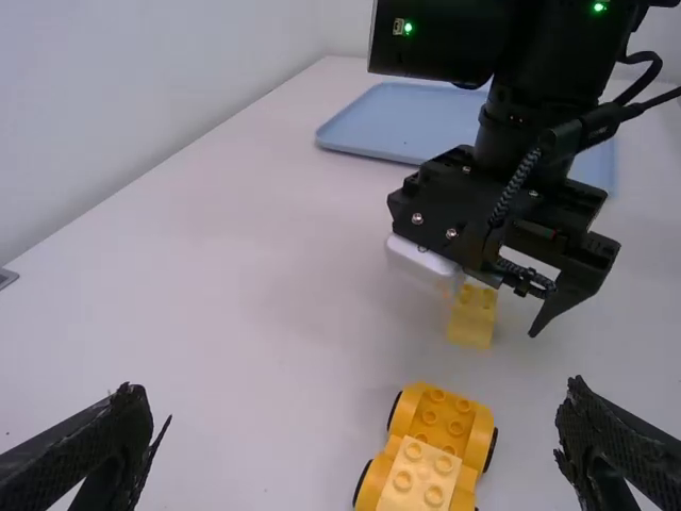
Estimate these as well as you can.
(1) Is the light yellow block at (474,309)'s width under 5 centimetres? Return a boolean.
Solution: True
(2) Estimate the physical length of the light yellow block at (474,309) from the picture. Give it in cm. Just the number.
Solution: 4.6
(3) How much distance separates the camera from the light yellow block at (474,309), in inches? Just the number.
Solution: 12.2
